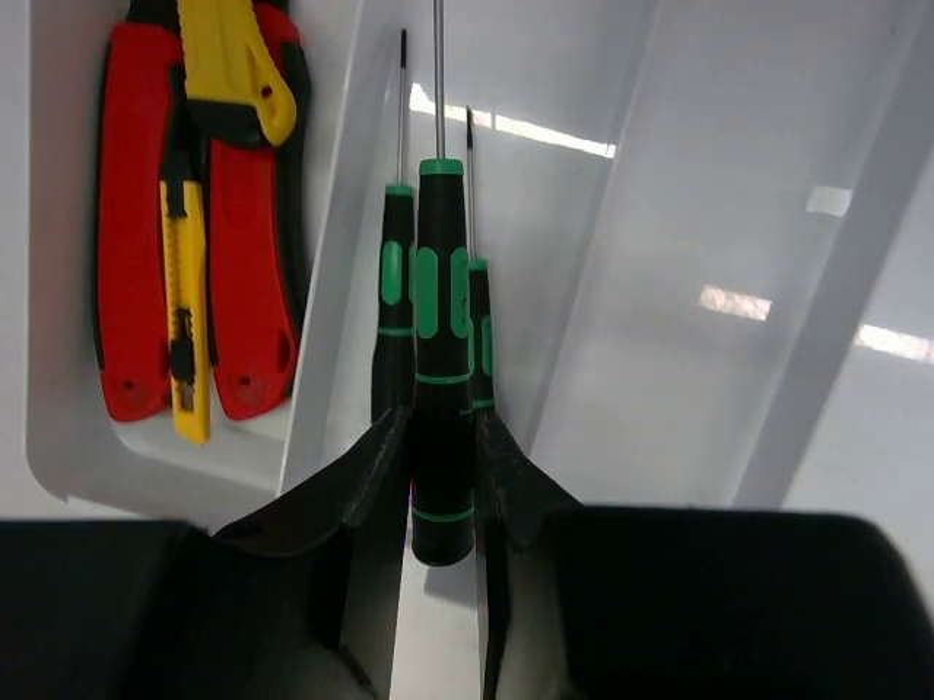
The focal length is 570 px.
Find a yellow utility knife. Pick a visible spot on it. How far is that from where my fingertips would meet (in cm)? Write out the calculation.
Where the fingertips would meet: at (440, 424), depth ≈ 14.9 cm
Yellow utility knife: at (241, 102), depth ≈ 17.1 cm
Ahead = object depth - fingertip depth = 17.1 - 14.9 = 2.2 cm
Right of the fingertips ≈ -6.1 cm
Down from the fingertips ≈ -9.5 cm
Straight-line distance = sqrt(ahead^2 + right^2 + down^2) = sqrt(2.2^2 + (-6.1)^2 + (-9.5)^2) = 11.5 cm
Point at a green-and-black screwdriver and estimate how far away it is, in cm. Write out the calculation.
Pixel: (442, 422)
Opposite edges: (415, 282), (467, 282)
Span in the image = 467 - 415 = 52 px
Physical span ≈ 1.2 cm
Depth = focal length * physical span / span in the image = 570 * 1.2 / 52 = 13.2 cm
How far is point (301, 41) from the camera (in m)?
0.192
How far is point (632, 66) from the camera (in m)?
0.179
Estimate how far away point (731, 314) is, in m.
0.191
